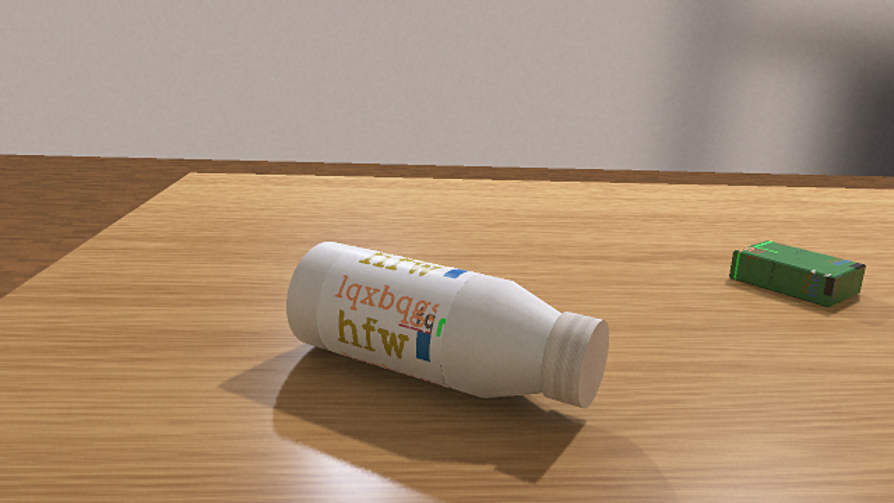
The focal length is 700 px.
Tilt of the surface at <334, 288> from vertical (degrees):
34
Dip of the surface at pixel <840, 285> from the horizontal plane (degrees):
89
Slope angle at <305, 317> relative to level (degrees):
85
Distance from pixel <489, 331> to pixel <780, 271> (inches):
8
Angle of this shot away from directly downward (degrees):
73
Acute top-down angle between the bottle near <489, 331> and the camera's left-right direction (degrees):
30
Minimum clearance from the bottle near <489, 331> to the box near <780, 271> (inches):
7
